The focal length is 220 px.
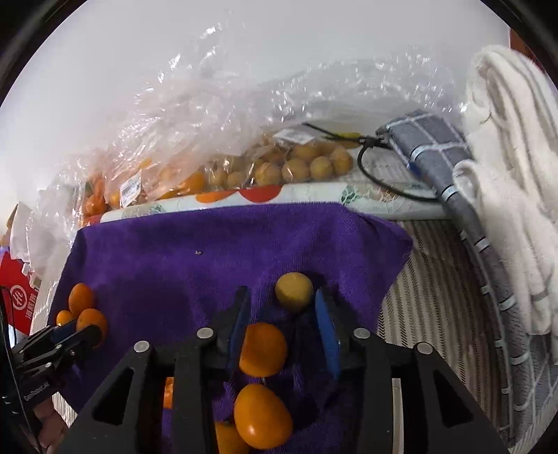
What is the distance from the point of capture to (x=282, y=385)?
0.353 ft

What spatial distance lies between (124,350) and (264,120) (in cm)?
23.3

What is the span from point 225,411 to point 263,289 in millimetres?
91

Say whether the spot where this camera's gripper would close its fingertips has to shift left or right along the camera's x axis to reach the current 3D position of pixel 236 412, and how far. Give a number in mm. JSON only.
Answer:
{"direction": "left", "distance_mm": 26}

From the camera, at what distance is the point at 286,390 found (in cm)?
10.5

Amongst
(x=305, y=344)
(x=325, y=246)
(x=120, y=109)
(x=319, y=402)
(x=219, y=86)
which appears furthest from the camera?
(x=120, y=109)

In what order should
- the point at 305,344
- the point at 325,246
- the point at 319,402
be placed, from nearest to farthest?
the point at 319,402, the point at 305,344, the point at 325,246

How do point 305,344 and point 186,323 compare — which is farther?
point 186,323

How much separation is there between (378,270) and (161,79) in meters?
0.300

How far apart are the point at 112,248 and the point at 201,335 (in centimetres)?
20.8

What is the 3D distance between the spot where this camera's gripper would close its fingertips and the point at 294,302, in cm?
0.7

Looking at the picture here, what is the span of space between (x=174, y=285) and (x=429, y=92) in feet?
0.806

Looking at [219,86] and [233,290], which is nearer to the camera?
[233,290]

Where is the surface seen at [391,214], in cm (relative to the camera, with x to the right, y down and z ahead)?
(8.6, -1.8, 15.5)

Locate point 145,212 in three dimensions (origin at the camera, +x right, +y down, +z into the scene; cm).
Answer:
(-14.3, -2.7, 18.9)

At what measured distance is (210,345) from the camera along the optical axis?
0.236 ft

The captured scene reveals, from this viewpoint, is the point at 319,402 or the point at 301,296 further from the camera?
the point at 301,296

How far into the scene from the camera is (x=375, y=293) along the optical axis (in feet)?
0.386

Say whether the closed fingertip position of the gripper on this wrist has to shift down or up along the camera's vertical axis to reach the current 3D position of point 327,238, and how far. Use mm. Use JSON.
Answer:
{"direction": "up", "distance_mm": 36}

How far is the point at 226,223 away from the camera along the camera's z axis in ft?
0.534

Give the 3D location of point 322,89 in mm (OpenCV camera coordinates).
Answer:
(30, -113, 135)

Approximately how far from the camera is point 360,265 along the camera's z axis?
0.385 ft

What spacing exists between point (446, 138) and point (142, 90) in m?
0.357

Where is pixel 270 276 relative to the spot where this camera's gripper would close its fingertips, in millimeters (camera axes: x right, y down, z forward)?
(-10, -10, 18)

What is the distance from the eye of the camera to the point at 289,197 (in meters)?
0.164

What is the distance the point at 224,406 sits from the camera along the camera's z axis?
10.5 cm

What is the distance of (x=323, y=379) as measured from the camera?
0.305 ft
